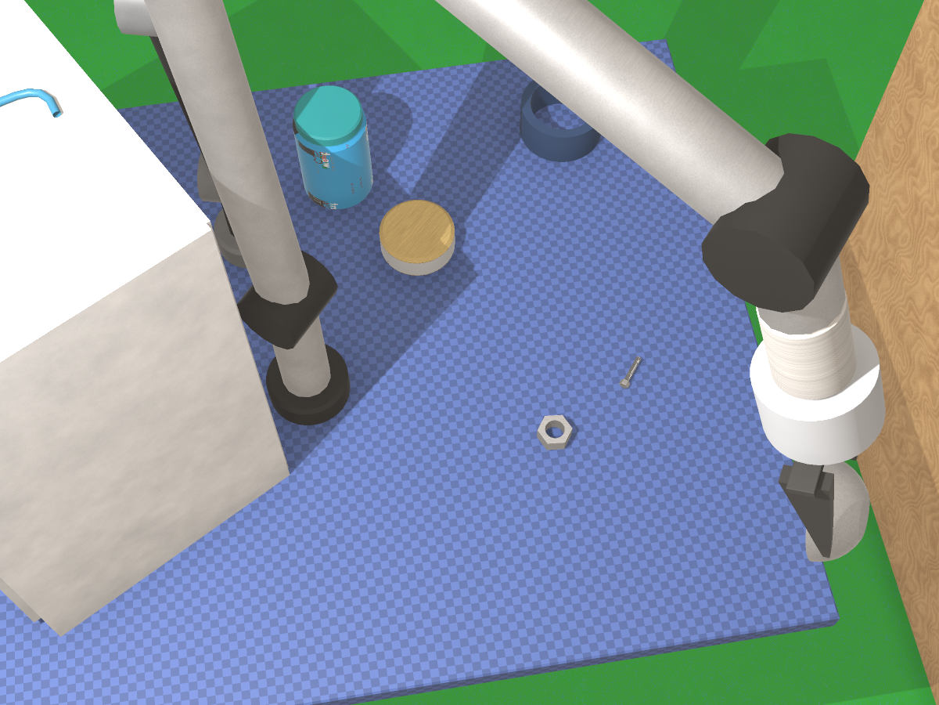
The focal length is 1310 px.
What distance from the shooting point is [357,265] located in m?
1.495

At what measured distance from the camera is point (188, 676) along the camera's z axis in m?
1.277

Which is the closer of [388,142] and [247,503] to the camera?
[247,503]

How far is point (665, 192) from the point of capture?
154.1 cm

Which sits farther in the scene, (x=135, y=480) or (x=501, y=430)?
(x=501, y=430)

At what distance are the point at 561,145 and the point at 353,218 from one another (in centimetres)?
25.7

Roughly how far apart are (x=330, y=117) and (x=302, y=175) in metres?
0.111

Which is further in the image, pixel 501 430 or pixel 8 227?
pixel 501 430

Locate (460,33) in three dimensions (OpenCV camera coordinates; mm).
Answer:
(-18, -629, 2590)

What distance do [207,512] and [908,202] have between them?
1073mm

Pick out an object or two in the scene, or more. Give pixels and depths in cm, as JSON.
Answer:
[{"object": "can", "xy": [417, 237], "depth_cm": 147.1}, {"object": "nut", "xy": [556, 423], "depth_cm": 139.1}]

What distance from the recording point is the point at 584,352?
56.77 inches

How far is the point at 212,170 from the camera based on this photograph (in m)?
1.049

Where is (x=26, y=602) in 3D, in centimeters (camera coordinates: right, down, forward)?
(-40.4, 22.8, 119.5)

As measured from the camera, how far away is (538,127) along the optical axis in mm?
1526

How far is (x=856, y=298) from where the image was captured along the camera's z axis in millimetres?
2063

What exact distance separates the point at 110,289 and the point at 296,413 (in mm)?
456

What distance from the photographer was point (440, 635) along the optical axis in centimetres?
129.5
